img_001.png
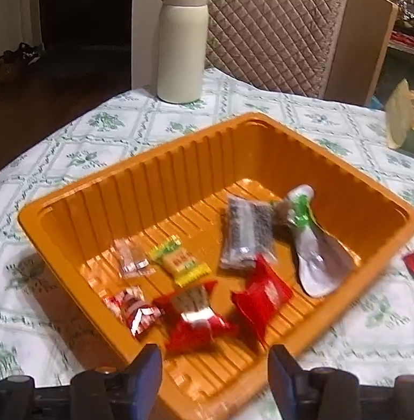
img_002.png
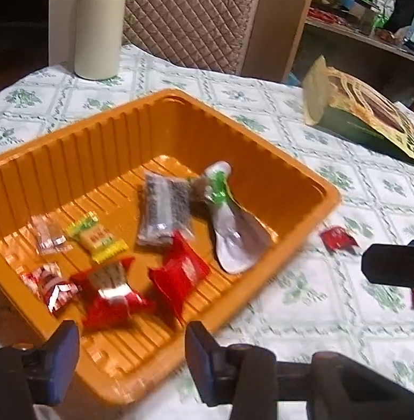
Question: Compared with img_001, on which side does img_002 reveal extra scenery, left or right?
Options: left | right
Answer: right

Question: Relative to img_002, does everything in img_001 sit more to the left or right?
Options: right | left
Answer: right

